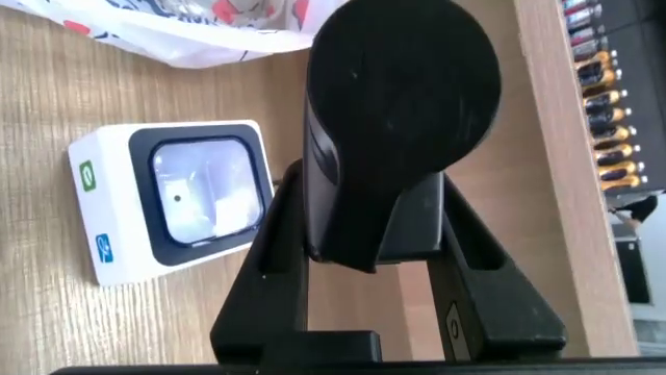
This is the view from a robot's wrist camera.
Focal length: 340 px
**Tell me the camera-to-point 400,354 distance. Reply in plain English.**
Roughly 478 mm from the viewpoint.

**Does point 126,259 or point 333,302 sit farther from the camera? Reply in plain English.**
Point 333,302 is the more distant one.

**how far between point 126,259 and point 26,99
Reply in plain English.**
They're about 121 mm apart.

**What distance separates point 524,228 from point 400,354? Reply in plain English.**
Just about 243 mm.

